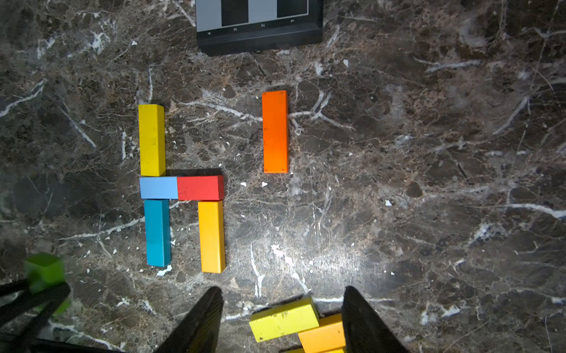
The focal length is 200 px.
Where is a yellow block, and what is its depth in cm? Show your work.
Pixel: (151, 140)
Edge pixels: (139, 140), (165, 140)
Size in pixels = 165 − 139 = 26 px
True size ≈ 3.4 cm
Distance from the camera = focal length × true size / size in pixels = 200 × 3.4 / 26 = 26.2 cm
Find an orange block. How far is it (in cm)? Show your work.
Pixel: (274, 131)
Edge pixels: (263, 132), (288, 131)
Size in pixels = √((288 − 263)² + (132 − 131)²) = 25 px
True size ≈ 3.0 cm
Distance from the camera = focal length × true size / size in pixels = 200 × 3.0 / 25 = 24.0 cm
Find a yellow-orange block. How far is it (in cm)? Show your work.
Pixel: (211, 237)
Edge pixels: (210, 201), (213, 272)
Size in pixels = √((213 − 210)² + (272 − 201)²) = 71 px
True size ≈ 9.0 cm
Distance from the camera = focal length × true size / size in pixels = 200 × 9.0 / 71 = 25.4 cm
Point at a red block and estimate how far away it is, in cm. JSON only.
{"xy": [201, 187], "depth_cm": 25.9}
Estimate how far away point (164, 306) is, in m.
0.31
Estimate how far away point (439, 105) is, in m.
0.21
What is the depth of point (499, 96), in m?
0.20
